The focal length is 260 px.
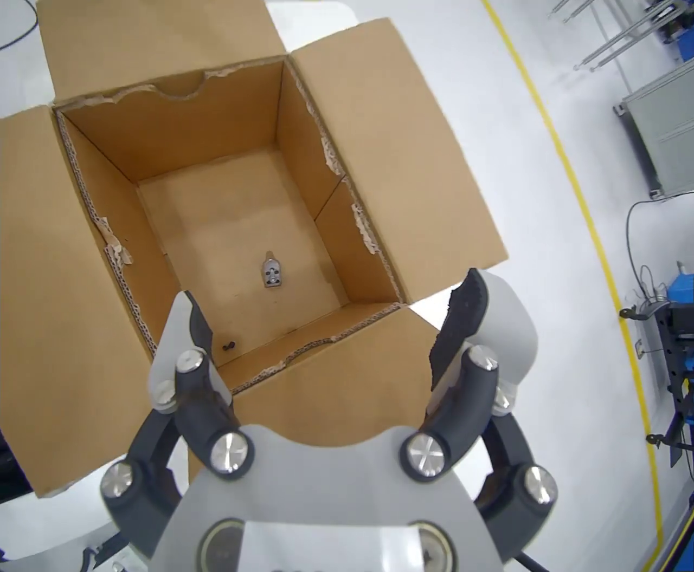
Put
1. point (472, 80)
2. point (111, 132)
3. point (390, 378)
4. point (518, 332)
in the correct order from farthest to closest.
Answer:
point (472, 80)
point (111, 132)
point (390, 378)
point (518, 332)

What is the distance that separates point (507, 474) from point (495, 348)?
1.36 inches

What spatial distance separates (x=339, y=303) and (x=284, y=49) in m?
0.334

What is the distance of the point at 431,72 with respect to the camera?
1.386 meters

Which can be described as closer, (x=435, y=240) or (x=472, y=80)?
(x=435, y=240)

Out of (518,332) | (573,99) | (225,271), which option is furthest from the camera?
(573,99)

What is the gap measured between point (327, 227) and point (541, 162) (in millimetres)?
1880

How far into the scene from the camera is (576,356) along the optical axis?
55.03 inches

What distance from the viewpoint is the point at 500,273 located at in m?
1.315

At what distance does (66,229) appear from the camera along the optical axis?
0.663ft

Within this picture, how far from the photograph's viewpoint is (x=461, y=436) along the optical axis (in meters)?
0.062

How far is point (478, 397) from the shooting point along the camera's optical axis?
6.7 cm

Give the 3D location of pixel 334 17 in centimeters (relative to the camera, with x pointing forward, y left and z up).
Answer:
(50.3, 0.1, 53.1)

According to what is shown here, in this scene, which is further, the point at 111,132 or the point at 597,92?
the point at 597,92

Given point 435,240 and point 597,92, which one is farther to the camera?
point 597,92

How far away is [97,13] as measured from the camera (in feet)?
0.731

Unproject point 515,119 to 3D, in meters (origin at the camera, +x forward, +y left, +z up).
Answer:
(1.540, -1.144, 0.978)

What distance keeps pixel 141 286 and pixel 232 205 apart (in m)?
0.192

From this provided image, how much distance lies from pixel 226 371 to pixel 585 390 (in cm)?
201.6

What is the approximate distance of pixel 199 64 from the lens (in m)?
0.251

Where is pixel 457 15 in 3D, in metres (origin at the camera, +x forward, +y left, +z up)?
(1.547, -0.804, 1.691)

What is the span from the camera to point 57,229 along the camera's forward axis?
0.200m

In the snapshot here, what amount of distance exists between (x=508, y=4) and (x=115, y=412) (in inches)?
121.92
